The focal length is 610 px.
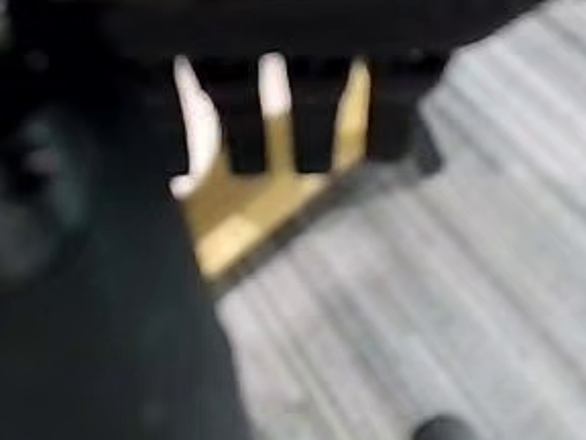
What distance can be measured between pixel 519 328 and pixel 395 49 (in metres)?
0.527

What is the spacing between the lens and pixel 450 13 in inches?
2.29

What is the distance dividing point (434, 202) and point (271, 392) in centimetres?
25.0

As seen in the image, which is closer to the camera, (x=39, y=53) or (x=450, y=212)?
(x=39, y=53)

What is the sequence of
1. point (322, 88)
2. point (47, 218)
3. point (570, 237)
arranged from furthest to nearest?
point (570, 237), point (322, 88), point (47, 218)

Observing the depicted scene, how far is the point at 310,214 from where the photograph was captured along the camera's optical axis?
65.0 cm

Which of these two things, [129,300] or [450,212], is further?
[450,212]

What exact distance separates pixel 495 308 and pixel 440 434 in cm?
12.1

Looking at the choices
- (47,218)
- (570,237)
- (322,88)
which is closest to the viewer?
(47,218)

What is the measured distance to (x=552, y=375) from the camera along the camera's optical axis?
525 millimetres

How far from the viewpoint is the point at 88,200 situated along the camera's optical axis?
0.054 meters

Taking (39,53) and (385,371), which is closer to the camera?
(39,53)

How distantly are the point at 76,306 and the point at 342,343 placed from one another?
22.17 inches

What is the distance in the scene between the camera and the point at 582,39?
0.583 meters

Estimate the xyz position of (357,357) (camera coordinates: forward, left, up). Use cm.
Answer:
(59.4, -6.1, -13.1)

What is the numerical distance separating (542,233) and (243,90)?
50.9cm

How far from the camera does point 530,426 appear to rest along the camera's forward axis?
52.2cm

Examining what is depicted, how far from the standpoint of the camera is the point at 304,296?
0.632m

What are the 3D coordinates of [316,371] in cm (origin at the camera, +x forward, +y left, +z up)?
(60.8, -2.3, -14.8)

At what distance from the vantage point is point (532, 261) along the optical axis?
55.3cm

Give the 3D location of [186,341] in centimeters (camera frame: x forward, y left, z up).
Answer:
(6.7, 1.2, -1.3)

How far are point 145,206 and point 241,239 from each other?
20.19 inches

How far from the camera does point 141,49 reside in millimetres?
64
